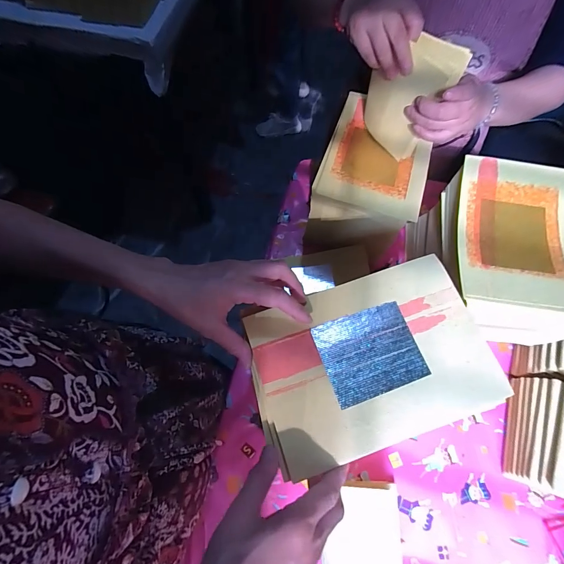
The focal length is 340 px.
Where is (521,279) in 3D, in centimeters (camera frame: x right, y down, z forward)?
(30.2, -0.3, 42.4)

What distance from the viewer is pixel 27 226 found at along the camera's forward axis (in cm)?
33.8

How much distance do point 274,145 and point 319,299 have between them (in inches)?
62.78

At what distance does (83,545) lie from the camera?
218 mm

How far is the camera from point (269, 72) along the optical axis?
5.802 feet

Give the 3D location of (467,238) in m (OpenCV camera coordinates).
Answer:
(0.253, -0.059, 0.457)

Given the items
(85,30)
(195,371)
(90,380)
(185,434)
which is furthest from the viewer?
(85,30)

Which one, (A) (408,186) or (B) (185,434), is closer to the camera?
(B) (185,434)

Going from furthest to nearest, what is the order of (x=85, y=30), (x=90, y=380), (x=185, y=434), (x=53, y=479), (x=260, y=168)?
(x=260, y=168) → (x=85, y=30) → (x=185, y=434) → (x=90, y=380) → (x=53, y=479)

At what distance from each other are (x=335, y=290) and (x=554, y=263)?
30.1 centimetres

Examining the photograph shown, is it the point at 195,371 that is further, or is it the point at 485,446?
the point at 485,446

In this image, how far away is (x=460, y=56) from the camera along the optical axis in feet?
1.309

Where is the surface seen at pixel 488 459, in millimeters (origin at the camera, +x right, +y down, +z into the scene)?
(336, 289, 547)

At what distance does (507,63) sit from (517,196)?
273mm

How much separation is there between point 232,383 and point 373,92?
52.8 centimetres

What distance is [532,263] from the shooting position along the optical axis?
434mm

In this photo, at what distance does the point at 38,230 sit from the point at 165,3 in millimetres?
878

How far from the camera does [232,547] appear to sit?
0.235 m

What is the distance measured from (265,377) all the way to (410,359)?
147mm

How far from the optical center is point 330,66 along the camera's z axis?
152.9 centimetres

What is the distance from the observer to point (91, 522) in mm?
228

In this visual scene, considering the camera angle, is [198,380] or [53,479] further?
[198,380]

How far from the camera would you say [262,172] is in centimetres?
169.8
